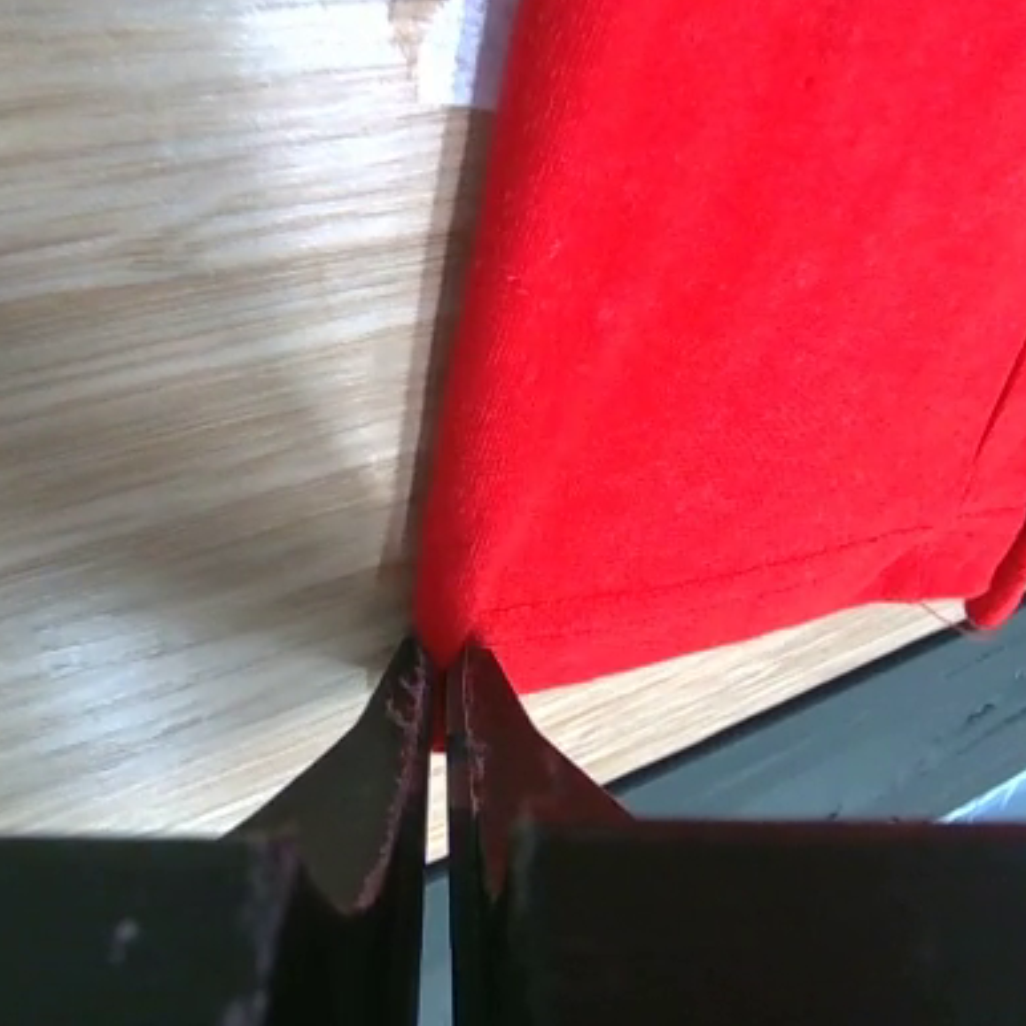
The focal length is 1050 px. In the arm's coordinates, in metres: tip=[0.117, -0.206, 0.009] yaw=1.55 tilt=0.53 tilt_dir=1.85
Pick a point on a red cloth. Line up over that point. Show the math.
Red cloth: at (894, 259)
Spot straight below the gripper: (439, 651)
Offset right in the image: about 0.069 m
Offset up in the image: about 0.045 m
Image right, in the arm's axes = (cos(yaw), sin(yaw)) = (cos(1.55), sin(1.55)) = (0.021, 1.000)
Image up, in the arm's axes = (-sin(yaw), cos(yaw)) = (-1.000, 0.021)
Move = offset right * image right + offset up * image up = 0.069 * (0.021, 1.000) + 0.045 * (-1.000, 0.021) = (-0.044, 0.070) m
New position = tip + move = (0.117, -0.206) + (-0.044, 0.070) = (0.073, -0.136) m
Length of the move = sqrt((-0.044)^2 + 0.070^2) = 0.083 m
Lined up already (within 0.02 m)? 0.083 >= 0.02, so no
